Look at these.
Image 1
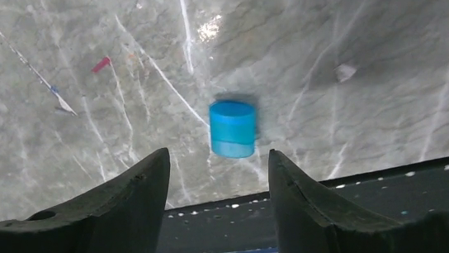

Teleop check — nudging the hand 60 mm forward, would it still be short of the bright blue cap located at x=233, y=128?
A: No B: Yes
A
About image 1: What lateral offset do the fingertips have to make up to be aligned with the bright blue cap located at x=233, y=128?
Right by 7 mm
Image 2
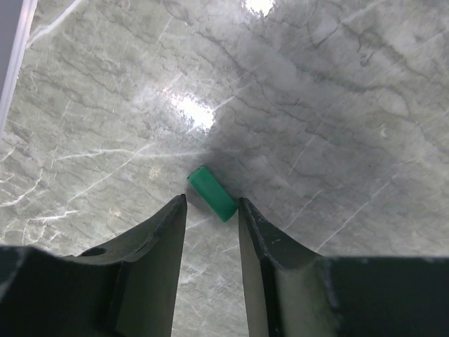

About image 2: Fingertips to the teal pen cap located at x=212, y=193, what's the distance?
6 mm
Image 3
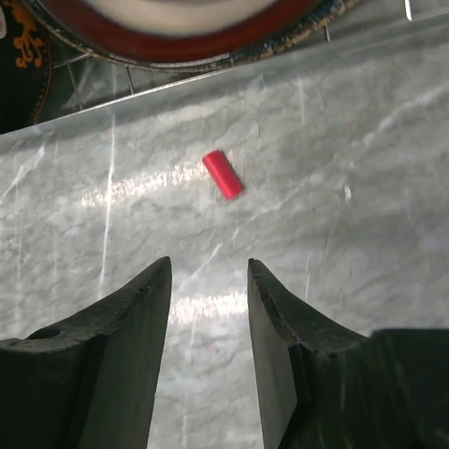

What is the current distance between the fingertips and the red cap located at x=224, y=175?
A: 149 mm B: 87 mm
B
